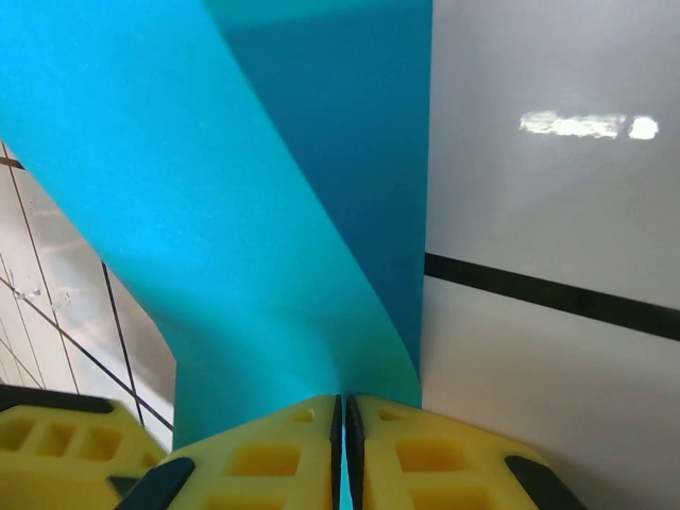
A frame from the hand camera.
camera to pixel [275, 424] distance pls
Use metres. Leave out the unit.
0.074
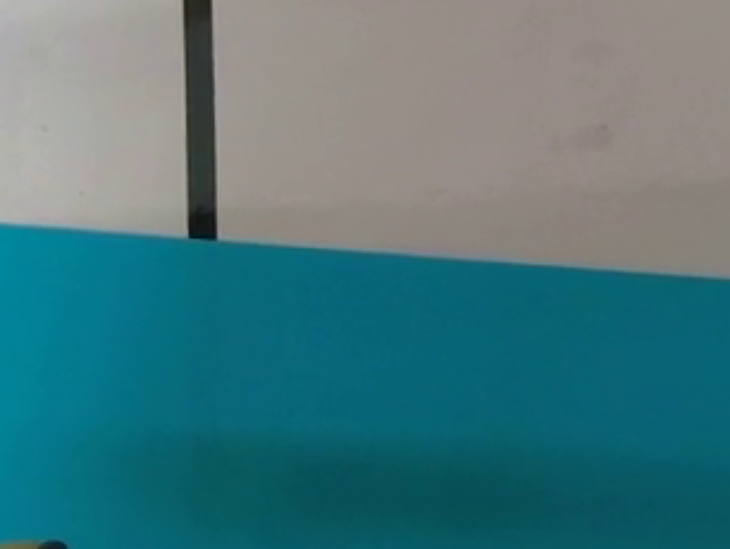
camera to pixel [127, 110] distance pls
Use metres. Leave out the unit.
0.119
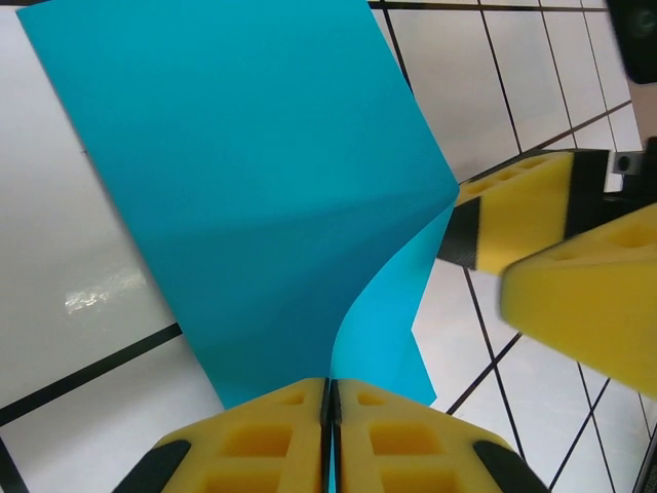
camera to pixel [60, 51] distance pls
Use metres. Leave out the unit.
0.112
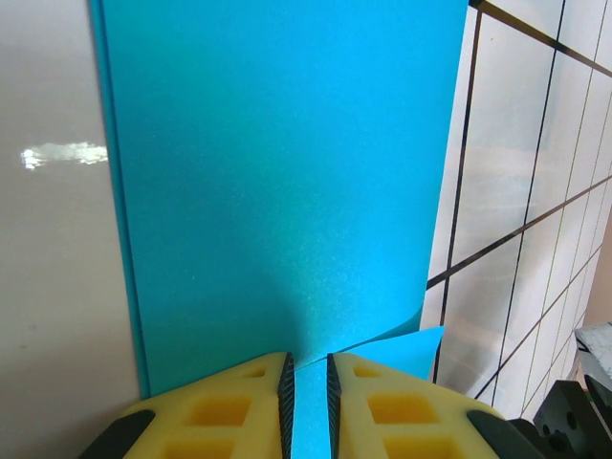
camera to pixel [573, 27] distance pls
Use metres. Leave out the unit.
0.210
